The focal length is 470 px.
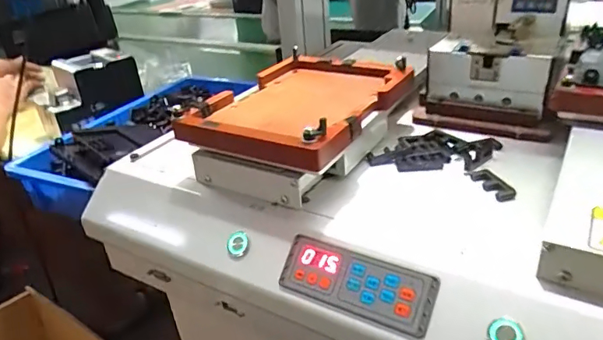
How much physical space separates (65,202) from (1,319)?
0.738 feet

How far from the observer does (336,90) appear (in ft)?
1.73

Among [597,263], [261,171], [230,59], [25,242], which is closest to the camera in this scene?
[597,263]

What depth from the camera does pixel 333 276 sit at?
34.9cm

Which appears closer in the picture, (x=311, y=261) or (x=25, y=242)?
(x=311, y=261)

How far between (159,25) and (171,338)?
189.0 centimetres

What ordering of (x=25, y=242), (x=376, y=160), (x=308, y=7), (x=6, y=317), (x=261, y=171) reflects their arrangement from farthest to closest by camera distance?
(x=25, y=242) → (x=308, y=7) → (x=6, y=317) → (x=376, y=160) → (x=261, y=171)

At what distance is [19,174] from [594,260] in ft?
2.32

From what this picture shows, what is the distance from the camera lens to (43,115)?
934 millimetres

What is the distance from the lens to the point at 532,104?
481mm

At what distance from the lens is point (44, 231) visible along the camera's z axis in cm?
114.2

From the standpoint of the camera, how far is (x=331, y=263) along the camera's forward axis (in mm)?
353

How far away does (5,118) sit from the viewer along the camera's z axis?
1.07 metres

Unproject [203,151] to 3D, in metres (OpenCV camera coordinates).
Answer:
(-0.089, -0.017, 0.425)

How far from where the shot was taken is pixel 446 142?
0.45m

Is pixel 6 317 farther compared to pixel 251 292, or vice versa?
pixel 6 317

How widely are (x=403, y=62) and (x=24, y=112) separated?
1.02 metres

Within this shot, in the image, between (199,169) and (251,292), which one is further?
(199,169)

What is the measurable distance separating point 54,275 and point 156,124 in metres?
0.72

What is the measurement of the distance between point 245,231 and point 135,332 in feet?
4.02

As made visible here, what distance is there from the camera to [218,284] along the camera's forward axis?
0.40m

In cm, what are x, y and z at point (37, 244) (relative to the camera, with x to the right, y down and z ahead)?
(-66.7, 18.8, 117.8)

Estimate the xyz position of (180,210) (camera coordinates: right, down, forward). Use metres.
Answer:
(-0.115, 0.038, 0.442)
